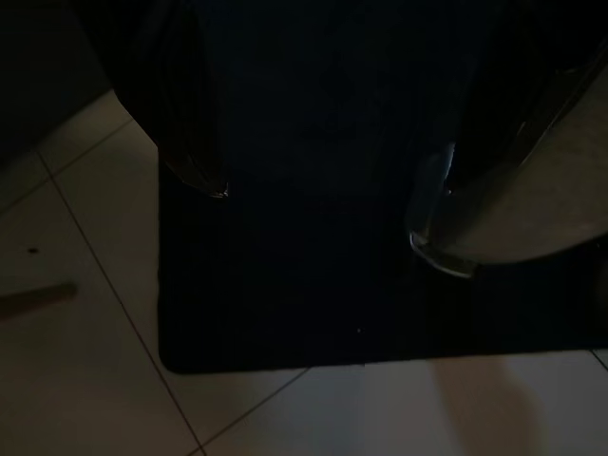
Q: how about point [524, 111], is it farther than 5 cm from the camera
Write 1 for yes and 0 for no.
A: 1
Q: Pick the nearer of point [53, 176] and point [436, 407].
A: Point [436, 407]
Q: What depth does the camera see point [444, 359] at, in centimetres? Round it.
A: 62 cm
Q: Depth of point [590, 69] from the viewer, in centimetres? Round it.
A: 6 cm
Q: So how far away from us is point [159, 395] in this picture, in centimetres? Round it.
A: 67 cm
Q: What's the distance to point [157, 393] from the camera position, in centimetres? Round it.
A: 67 cm
